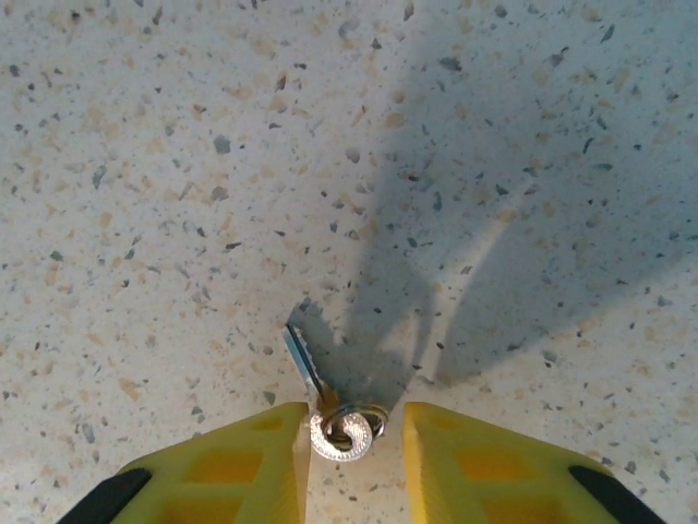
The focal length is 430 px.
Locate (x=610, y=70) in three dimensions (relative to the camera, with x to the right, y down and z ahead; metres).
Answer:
(0.052, -0.039, 0.085)

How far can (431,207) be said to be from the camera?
0.298 ft

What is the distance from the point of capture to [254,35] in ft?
0.286

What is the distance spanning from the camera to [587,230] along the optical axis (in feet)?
0.294

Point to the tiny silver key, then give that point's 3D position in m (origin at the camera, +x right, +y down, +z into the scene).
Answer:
[325,396], at (-0.006, 0.030, 0.097)

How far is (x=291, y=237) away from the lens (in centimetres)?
9.3

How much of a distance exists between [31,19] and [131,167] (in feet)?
0.118

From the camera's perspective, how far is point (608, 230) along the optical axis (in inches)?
3.52

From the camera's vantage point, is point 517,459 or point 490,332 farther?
point 490,332

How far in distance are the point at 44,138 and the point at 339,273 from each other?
71 mm

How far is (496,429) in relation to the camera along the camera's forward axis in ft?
0.250

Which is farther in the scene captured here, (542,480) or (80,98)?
(80,98)

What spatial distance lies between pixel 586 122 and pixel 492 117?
0.063ft

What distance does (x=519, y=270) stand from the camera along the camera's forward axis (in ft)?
0.301

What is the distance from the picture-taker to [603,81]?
8.5 cm

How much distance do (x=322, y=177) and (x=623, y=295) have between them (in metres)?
0.070

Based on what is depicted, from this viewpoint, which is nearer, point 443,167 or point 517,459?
point 517,459

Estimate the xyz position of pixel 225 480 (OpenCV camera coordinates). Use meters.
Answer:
(-0.022, 0.037, 0.074)
